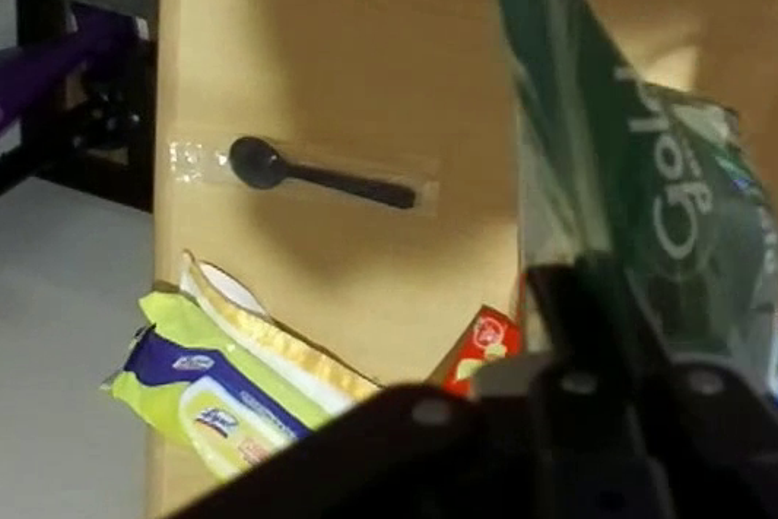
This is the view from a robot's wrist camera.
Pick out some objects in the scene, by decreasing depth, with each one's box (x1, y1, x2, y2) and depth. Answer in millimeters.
- yellow wipes package: [107, 292, 331, 480], 796 mm
- black plastic spoon: [228, 136, 417, 209], 738 mm
- red packet: [431, 306, 521, 396], 713 mm

